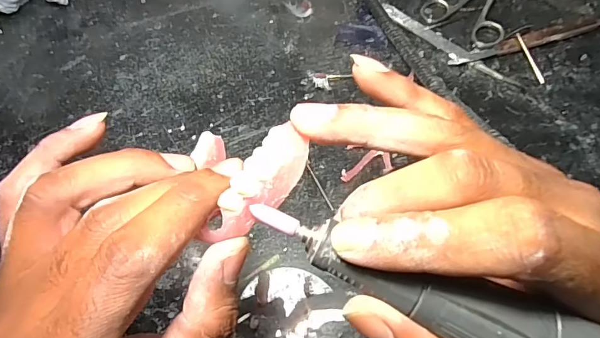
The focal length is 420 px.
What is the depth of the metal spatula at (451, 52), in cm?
35.5
